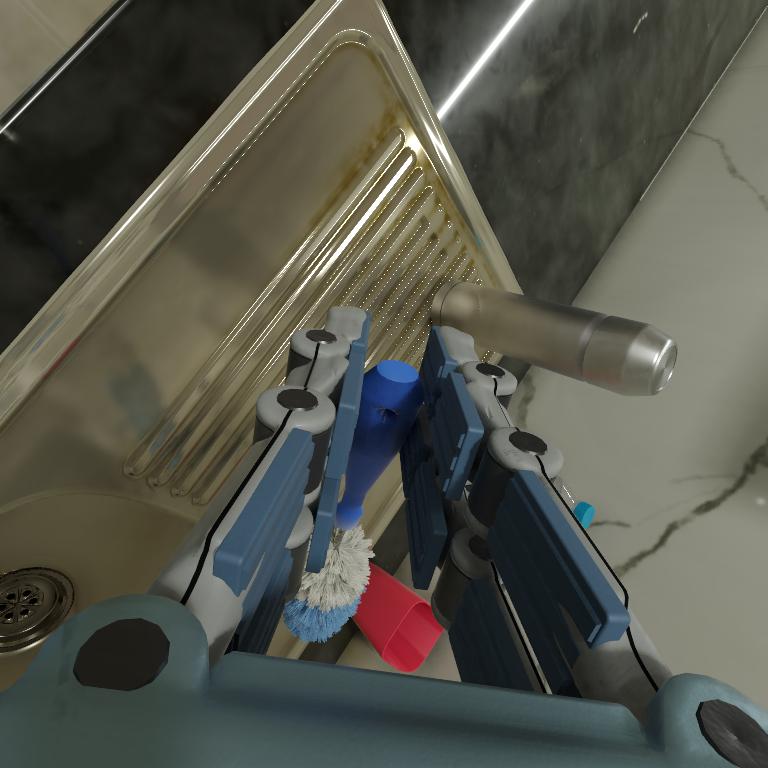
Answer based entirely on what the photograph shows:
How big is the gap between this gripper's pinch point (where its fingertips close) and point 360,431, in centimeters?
1.4

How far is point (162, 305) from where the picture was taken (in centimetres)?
39.3

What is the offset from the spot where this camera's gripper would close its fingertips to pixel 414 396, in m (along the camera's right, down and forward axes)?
(0.008, -0.005, -0.006)

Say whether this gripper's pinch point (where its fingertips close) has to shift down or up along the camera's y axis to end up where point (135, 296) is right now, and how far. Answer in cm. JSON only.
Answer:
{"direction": "up", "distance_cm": 7.5}

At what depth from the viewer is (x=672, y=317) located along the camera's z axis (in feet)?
2.293

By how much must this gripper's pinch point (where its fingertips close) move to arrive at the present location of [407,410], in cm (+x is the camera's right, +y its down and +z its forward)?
(0.6, -0.1, -0.3)

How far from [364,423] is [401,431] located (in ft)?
0.039

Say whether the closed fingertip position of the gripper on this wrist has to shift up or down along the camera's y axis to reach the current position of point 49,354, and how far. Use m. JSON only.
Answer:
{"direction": "up", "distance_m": 0.029}

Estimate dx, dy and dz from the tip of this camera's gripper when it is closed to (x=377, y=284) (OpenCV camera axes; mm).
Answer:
(-7, -114, 380)

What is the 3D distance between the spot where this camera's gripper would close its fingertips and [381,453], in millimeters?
23

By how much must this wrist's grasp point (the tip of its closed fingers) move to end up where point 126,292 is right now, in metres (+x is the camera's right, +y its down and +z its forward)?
(-0.192, -0.077, 0.224)

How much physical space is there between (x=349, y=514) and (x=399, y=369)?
99mm

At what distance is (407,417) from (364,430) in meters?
0.016

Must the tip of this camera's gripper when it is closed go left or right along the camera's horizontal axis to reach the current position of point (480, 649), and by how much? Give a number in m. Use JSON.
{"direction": "right", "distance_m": 0.018}

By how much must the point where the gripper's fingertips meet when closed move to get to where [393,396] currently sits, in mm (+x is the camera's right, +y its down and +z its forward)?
(2, -5, -7)

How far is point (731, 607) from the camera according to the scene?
1.659 feet

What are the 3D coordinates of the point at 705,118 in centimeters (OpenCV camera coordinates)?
(54.7, -45.1, 85.5)

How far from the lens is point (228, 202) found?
1.315 ft

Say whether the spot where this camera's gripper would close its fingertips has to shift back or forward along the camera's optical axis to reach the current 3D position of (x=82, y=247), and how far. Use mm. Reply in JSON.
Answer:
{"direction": "forward", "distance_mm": 193}

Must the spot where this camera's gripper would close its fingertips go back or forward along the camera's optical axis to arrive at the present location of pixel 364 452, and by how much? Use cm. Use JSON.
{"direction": "forward", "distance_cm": 1.8}
